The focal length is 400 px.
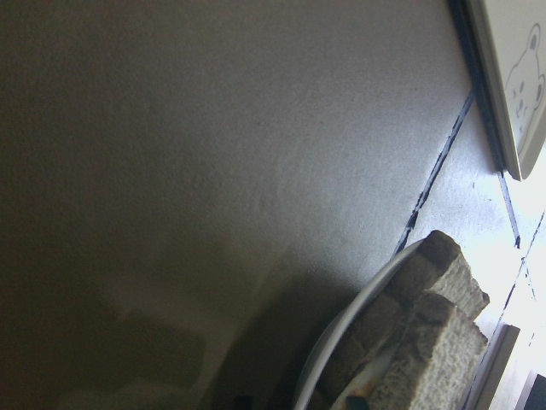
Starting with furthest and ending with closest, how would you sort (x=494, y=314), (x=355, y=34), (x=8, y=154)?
(x=494, y=314), (x=355, y=34), (x=8, y=154)

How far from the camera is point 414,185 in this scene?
0.25 m

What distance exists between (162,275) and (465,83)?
235 mm

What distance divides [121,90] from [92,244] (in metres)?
0.04

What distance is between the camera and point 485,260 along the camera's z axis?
40.5cm

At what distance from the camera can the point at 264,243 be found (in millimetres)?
167

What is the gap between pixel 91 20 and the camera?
100 millimetres

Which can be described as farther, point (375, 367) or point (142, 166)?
point (375, 367)

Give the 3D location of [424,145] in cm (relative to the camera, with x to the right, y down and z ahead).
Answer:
(9.3, -3.8, 24.5)

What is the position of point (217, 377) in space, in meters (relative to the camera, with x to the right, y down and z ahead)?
(-0.024, 0.072, 0.168)

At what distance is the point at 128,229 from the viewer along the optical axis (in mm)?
122

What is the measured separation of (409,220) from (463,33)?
120mm

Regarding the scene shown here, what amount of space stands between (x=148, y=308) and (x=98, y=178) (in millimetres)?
49

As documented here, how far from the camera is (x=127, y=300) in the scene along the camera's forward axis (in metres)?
0.13

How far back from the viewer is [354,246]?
0.714 ft

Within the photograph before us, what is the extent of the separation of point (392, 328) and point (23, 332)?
143 mm

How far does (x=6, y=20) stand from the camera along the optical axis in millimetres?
88

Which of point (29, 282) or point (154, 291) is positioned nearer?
point (29, 282)

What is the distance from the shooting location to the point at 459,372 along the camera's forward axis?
191 millimetres

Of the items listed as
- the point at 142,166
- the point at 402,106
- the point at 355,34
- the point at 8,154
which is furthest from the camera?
the point at 402,106

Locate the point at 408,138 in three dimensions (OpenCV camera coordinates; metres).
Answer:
(0.078, -0.039, 0.228)

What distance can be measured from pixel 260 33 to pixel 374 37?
7.0 cm

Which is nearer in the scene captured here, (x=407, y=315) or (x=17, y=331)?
(x=17, y=331)
